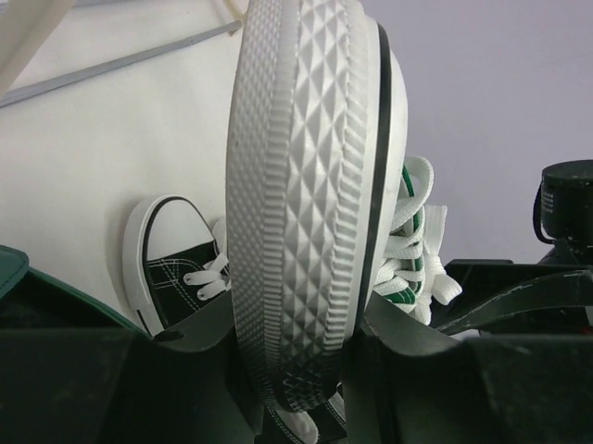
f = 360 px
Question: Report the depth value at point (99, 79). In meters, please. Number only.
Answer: 0.337

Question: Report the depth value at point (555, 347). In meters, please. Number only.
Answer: 0.033

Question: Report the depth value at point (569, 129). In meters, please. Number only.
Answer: 0.556

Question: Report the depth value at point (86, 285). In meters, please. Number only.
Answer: 0.266

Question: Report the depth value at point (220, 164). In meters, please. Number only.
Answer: 0.443

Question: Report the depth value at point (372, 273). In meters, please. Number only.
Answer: 0.080

